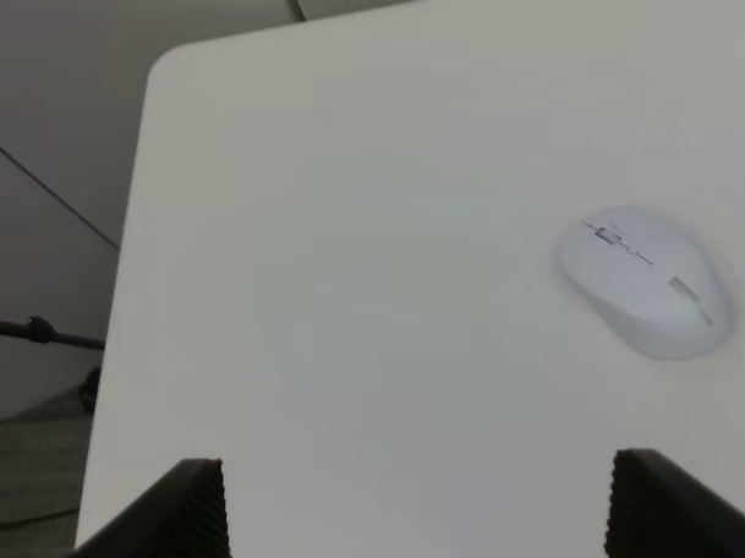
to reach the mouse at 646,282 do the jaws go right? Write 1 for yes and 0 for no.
1
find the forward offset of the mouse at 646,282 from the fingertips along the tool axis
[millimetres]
Close to 265 millimetres.
